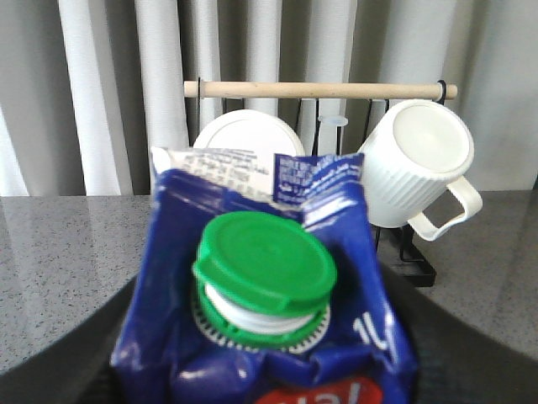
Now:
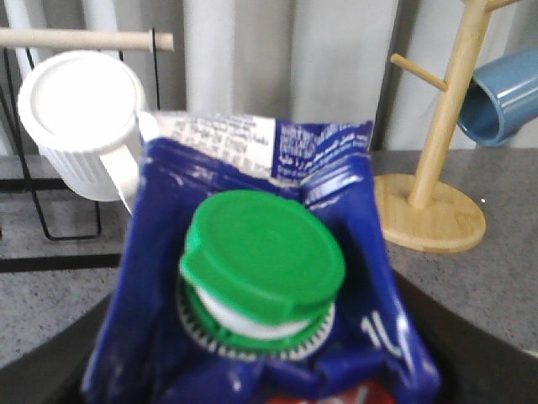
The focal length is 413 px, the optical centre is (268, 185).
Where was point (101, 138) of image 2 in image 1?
[455, 167]
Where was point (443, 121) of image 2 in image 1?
out of view
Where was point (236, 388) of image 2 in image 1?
moved
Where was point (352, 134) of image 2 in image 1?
moved
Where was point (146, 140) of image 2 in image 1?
moved
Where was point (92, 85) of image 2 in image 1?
[432, 126]
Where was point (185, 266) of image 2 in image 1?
moved
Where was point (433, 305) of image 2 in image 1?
on the gripper
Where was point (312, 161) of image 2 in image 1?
moved
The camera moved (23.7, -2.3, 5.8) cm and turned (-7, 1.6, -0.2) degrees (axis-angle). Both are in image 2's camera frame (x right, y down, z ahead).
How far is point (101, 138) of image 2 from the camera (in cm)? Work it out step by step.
In image 1: (455, 167)
Lens distortion: small
Without the rotation = (455, 167) rotated by (7, -1.6, 0.2) degrees = (444, 117)
Shift in x = 444 − 101 = 343 px
Pixels from centre = 444 − 268 = 176 px
Depth = (focal length × move right − pixels from centre × move ahead) / shift = (413 × 23.7 − 176 × 5.8) / 343 = (9788.1 − 1020.8) / 343 = 8767.3 / 343 = 25.6 cm
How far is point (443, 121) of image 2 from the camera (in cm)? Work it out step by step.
In image 1: out of view, so can't triangulate
Depth ≈ 37.9 cm
